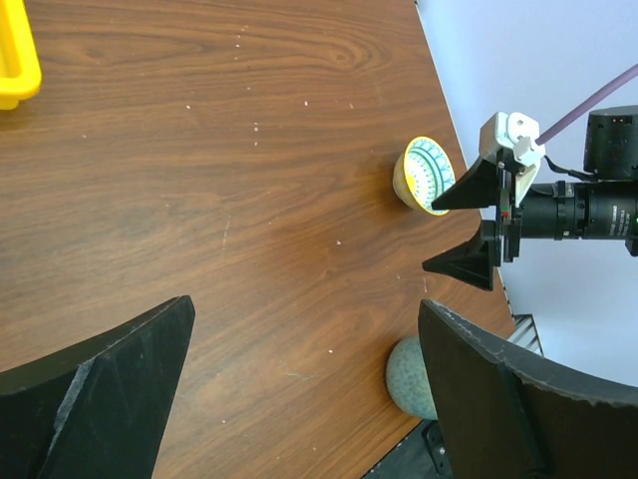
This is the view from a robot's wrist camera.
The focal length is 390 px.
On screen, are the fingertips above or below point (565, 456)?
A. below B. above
B.

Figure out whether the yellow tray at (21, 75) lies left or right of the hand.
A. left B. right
A.

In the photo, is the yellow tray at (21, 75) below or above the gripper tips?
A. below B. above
B.

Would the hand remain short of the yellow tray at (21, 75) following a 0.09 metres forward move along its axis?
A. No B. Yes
B.

